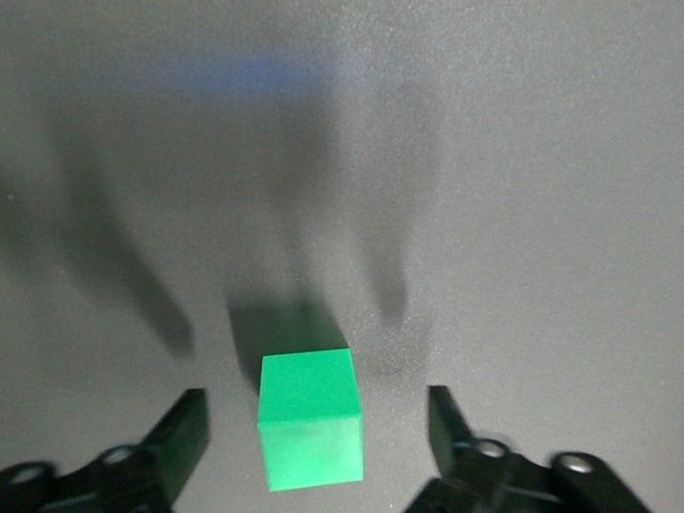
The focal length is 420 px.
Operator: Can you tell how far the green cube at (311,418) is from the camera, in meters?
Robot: 0.132 meters
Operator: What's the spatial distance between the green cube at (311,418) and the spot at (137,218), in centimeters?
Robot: 8.3 centimeters
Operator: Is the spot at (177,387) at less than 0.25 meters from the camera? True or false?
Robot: true
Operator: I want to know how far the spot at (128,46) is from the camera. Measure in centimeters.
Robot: 10.7 centimeters
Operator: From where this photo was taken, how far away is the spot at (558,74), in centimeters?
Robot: 12.3 centimeters
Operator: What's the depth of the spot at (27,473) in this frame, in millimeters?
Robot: 98 millimeters
